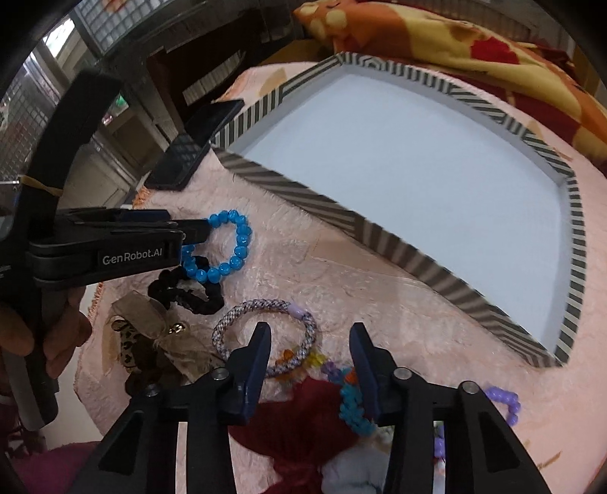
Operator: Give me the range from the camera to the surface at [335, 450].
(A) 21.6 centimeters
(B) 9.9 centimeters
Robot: B
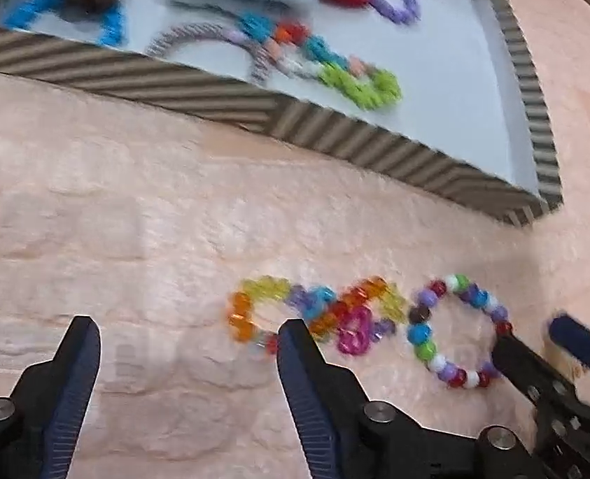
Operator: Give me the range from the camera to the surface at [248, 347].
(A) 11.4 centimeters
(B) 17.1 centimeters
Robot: B
